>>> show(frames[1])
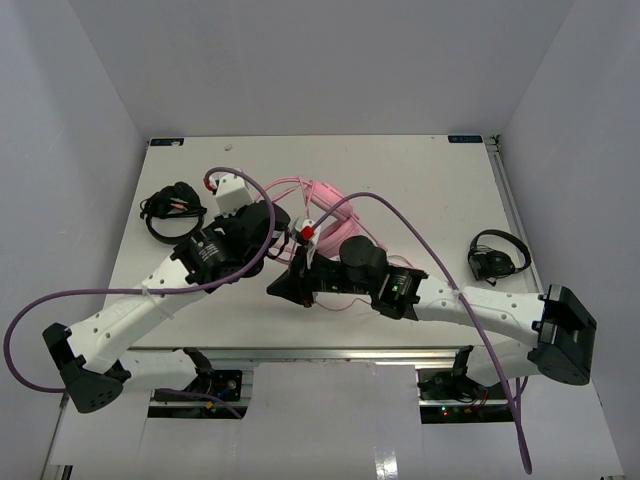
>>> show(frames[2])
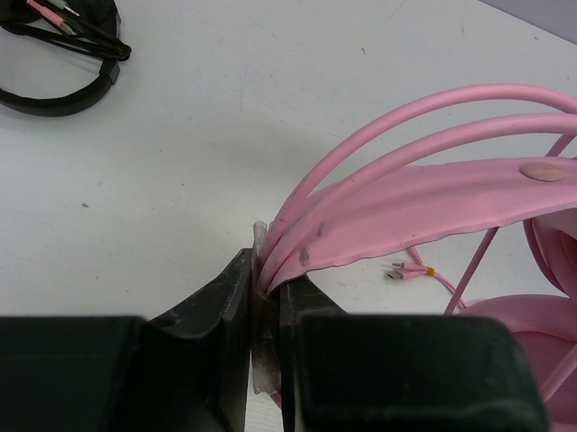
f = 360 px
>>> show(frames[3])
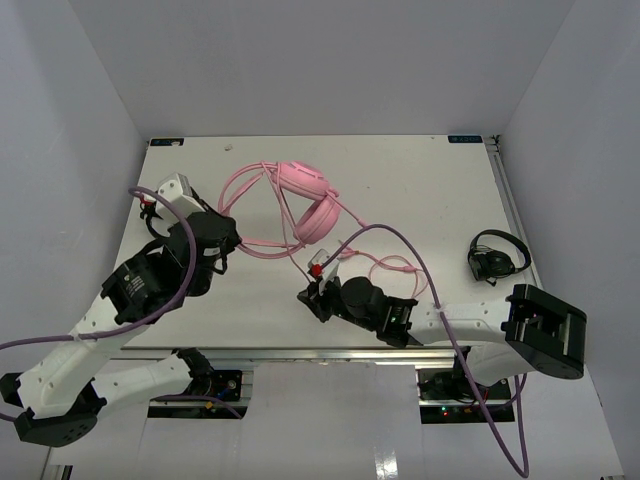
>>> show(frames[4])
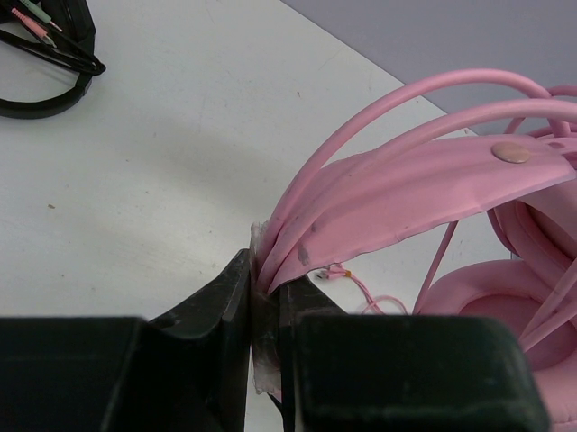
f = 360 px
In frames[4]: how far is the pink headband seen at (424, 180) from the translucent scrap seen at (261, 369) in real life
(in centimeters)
8.3 cm.

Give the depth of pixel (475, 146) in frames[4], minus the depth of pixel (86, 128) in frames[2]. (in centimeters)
-28.2 cm.

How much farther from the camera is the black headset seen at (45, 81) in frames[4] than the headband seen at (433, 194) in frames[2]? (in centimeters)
32.0 cm.

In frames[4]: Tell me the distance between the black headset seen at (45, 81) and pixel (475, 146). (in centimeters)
48.8 cm.

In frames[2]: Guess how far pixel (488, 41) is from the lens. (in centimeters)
53.8 cm.

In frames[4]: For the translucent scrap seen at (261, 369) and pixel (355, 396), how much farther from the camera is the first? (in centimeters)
9.2 cm.

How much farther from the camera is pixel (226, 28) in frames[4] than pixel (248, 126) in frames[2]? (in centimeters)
13.0 cm.

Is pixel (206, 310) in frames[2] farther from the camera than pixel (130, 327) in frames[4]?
Yes.

